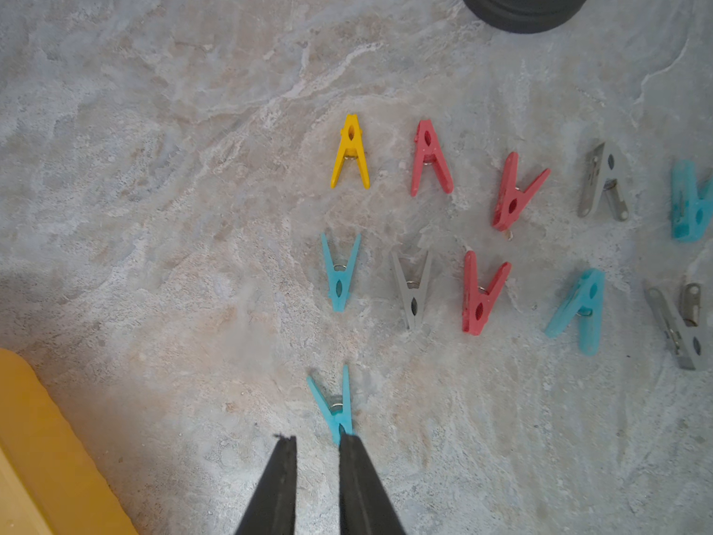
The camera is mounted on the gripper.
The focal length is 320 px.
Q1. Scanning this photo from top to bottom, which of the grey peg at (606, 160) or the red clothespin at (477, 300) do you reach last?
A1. The red clothespin

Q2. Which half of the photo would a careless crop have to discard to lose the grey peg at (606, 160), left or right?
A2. Right

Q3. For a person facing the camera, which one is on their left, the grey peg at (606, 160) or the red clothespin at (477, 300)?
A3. The grey peg

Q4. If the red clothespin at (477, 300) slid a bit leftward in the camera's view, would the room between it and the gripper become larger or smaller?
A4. Smaller

